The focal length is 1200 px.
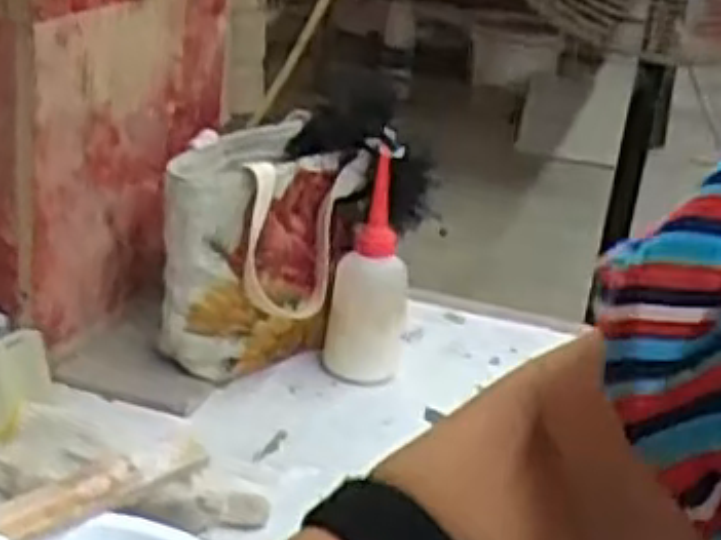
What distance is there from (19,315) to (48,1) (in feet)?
0.758

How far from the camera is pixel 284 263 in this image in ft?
2.971

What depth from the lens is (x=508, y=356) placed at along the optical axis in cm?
101.3

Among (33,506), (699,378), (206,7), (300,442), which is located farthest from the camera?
(206,7)

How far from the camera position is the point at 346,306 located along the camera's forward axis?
96.4 centimetres

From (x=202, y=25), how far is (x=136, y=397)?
300 millimetres

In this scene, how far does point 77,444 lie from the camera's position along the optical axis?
75.9cm

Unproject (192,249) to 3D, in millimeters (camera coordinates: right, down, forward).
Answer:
(-121, -15, 853)

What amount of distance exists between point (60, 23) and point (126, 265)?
21.2 cm

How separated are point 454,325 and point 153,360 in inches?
10.65

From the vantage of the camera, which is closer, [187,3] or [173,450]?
[173,450]

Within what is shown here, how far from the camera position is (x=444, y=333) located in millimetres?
1016

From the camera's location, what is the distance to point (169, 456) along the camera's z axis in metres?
0.642

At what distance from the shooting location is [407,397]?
914 millimetres

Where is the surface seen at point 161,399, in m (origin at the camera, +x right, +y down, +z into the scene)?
(-0.148, 0.096, 0.878)

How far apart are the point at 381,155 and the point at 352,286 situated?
0.111 meters

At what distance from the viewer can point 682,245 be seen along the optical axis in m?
0.271

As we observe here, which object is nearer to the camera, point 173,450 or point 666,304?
point 666,304

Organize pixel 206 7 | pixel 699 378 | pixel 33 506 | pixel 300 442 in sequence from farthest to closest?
pixel 206 7 > pixel 300 442 > pixel 33 506 > pixel 699 378

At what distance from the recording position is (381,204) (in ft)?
3.100

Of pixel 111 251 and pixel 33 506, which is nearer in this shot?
pixel 33 506

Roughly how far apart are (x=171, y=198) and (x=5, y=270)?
5.17 inches

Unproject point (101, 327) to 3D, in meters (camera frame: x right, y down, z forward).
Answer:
(-0.200, 0.044, 0.914)
